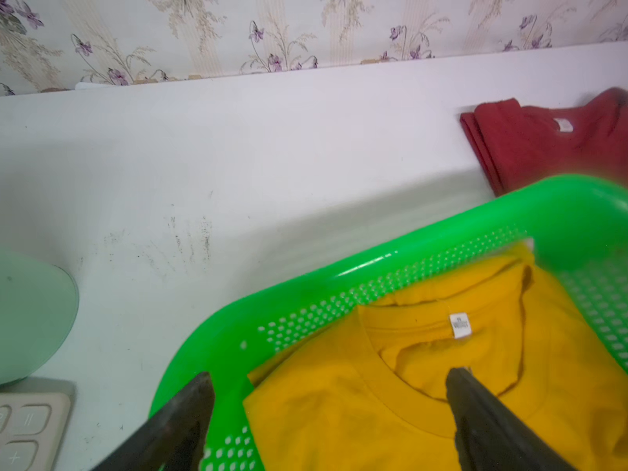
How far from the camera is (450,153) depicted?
0.332 metres

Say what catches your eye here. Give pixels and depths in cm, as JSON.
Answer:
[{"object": "yellow collar", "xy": [410, 392], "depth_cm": 19.5}]

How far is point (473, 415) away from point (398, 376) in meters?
0.136

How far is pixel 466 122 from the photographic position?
340 mm

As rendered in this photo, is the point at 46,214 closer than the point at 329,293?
No

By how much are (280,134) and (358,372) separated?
0.283 m

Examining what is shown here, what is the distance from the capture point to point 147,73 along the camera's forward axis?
0.418 meters

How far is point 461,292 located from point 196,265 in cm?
25.6

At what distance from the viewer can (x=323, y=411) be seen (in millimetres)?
190

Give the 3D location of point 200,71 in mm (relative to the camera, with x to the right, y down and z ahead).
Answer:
(-173, -239, 422)

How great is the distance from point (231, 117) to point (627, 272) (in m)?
0.443

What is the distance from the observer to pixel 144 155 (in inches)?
13.65

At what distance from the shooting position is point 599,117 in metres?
0.331

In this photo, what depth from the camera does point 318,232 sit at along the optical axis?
293 mm

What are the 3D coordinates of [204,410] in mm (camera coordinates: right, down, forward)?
(-36, 54, 91)

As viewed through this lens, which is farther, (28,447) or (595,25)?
(595,25)

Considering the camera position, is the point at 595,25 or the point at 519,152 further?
the point at 595,25

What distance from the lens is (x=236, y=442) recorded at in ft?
0.589
